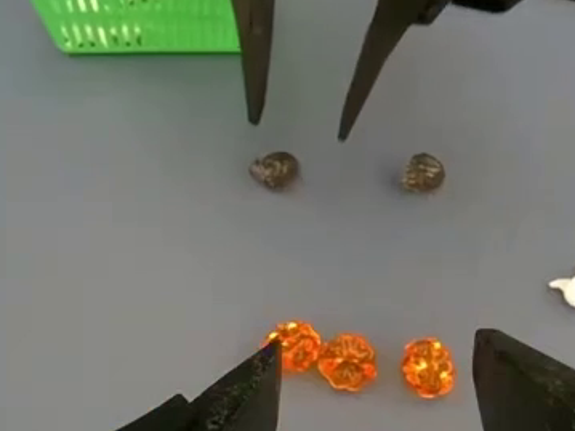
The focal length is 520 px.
In reality, the orange translucent pumpkin bead at (430, 370) is 20 millimetres wide.
The estimated depth of the orange translucent pumpkin bead at (430, 370) from the camera is 206 millimetres.
